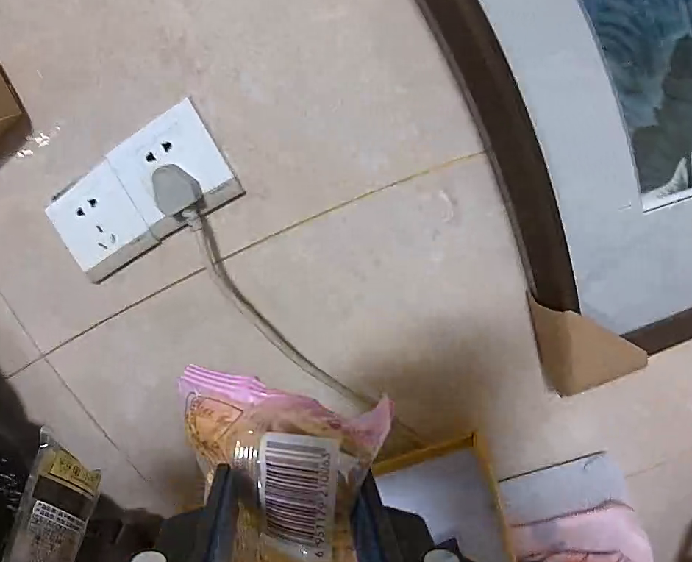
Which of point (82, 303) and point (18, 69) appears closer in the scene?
point (18, 69)

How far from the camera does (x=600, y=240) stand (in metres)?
0.287

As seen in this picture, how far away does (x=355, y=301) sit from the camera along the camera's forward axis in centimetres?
36.4

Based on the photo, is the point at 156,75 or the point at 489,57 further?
the point at 156,75

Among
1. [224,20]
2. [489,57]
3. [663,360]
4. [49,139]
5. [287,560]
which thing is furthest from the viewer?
[663,360]

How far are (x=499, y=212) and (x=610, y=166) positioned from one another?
0.094 meters

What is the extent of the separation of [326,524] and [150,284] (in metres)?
0.320

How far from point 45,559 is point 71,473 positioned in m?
0.061

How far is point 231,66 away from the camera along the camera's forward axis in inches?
11.46

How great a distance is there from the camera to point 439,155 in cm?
31.1

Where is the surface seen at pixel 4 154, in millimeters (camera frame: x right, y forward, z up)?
(-303, 317, 133)

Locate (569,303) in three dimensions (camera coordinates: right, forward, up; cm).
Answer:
(16.2, 30.0, -1.0)

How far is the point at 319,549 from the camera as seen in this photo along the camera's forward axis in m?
0.100

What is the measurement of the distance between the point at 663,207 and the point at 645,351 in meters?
0.112

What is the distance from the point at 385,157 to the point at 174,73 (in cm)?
16.5

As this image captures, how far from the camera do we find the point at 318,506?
0.100m

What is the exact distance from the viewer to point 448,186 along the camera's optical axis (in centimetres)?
32.0

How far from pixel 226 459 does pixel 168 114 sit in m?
0.276

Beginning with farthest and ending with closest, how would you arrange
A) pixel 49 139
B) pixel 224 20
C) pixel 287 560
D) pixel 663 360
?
pixel 663 360, pixel 49 139, pixel 224 20, pixel 287 560

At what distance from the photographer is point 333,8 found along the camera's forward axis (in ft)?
0.892

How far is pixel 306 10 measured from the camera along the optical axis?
0.273 metres

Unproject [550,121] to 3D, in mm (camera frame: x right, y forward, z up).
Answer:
(131, 258, 107)
